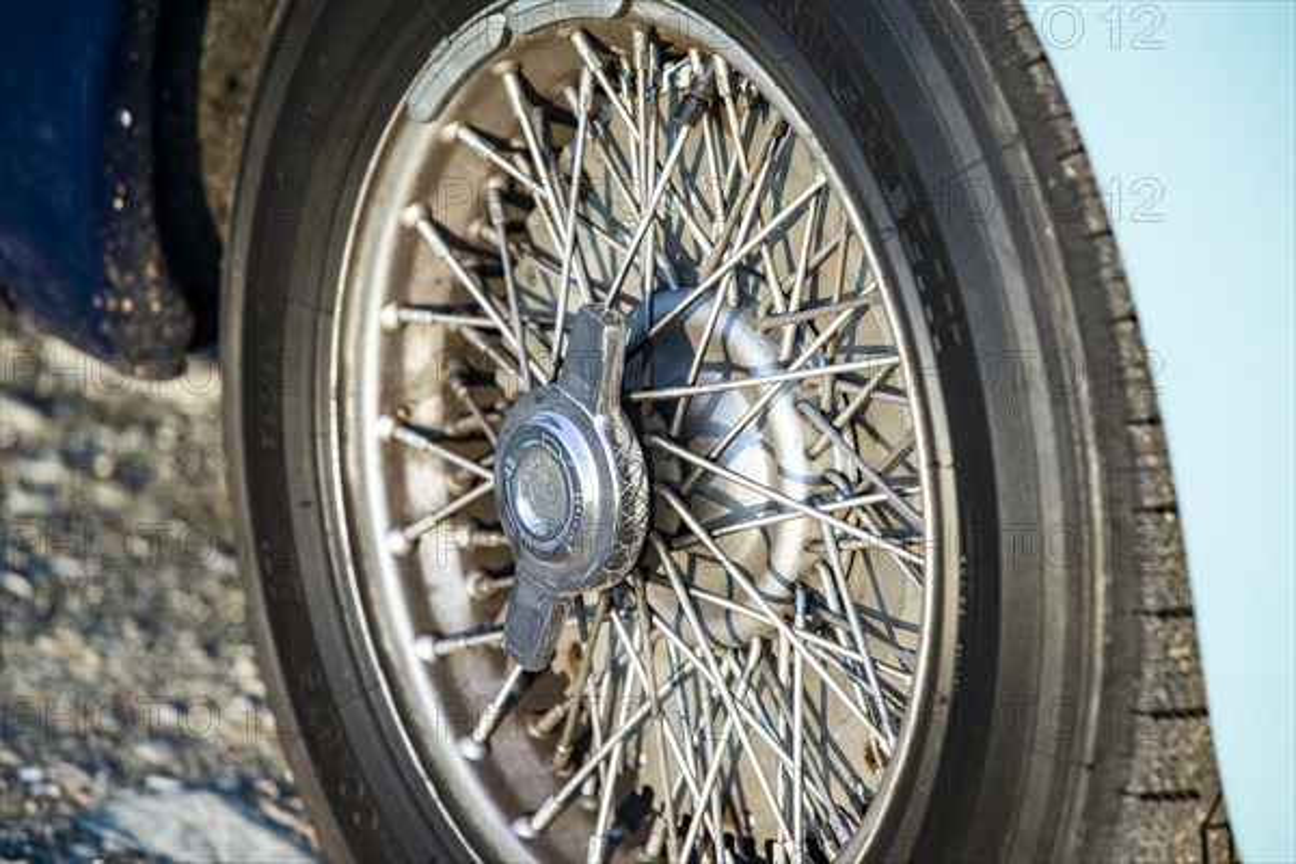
What distance separates the center hub nut from the camera? In mm, please. Digits only.
=> 1184
I'd like the distance from the camera to point x=325, y=385. In mm, please. Digits only.
=> 1359
Find the distance between the center hub nut at x=569, y=489 and point x=627, y=474. In mm, please. Digits only.
=> 28
Depth to point x=329, y=139, please. In mm, please. Digits only.
=> 1323
depth check: point x=627, y=474 beyond point x=1074, y=700?
=> Yes
What is the direct line distance between point x=325, y=385 and point x=1074, y=700? In mm, please. Digits only.
=> 504
